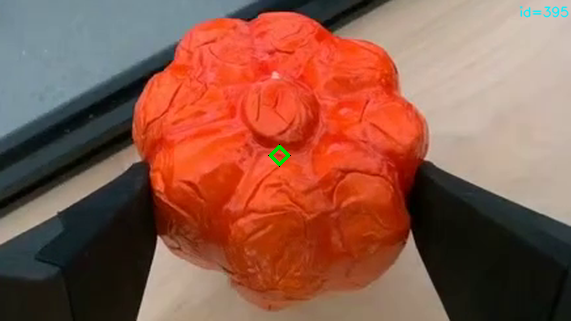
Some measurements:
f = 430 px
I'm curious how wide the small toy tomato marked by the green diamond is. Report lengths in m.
0.062

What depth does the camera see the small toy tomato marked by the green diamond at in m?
0.087

